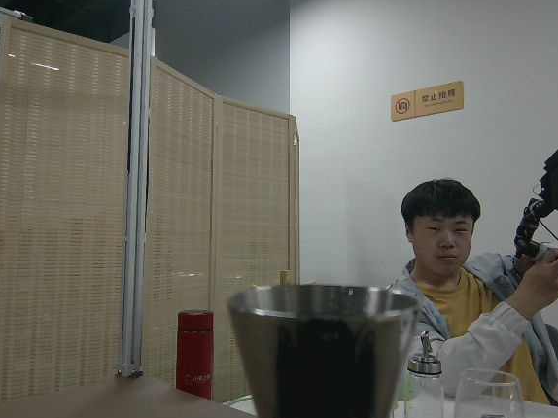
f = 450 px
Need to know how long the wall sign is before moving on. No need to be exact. about 0.4 m
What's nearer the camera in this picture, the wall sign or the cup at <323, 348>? the cup
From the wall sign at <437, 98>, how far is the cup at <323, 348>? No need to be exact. about 2.5 m
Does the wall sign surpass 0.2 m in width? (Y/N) N
